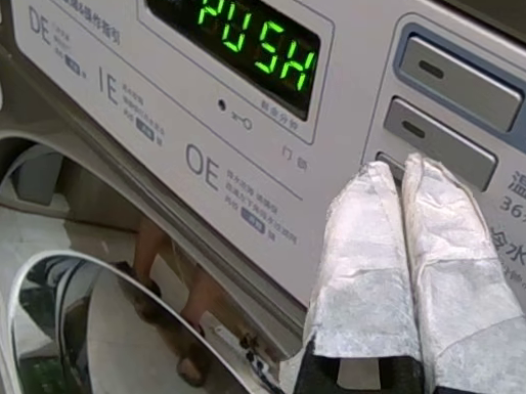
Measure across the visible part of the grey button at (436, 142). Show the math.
Physical span ≈ 2.7 cm
Endpoints: (386, 113), (492, 176)
Span in pixels = √((492 - 386)² + (176 - 113)²) = 123 px
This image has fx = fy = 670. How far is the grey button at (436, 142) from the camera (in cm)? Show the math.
Distance from the camera = focal length × physical span / span in pixels = 670 × 2.7 / 123 = 14.7 cm
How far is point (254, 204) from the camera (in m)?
0.207
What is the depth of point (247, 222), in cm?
21.2
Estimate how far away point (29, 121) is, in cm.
33.3
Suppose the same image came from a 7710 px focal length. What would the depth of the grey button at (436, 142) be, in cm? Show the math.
Distance from the camera = focal length × physical span / span in pixels = 7710 × 2.7 / 123 = 169.2 cm
